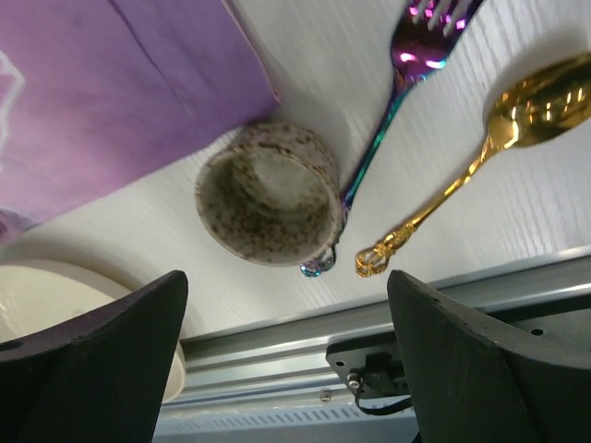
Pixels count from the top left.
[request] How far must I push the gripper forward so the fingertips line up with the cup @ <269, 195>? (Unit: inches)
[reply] About 2.7 in.
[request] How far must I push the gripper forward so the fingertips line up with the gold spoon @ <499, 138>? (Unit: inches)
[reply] About 2.3 in.
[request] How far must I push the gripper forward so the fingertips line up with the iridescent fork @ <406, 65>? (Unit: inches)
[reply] About 3.0 in.
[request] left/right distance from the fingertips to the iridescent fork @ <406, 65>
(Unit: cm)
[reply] 5.3 cm to the right.
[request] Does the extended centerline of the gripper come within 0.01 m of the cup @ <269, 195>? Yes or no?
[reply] No.
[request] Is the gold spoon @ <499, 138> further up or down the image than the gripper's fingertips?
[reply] Up.
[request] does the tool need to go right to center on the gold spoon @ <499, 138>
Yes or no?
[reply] Yes.
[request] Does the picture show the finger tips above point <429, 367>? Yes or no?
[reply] Yes.
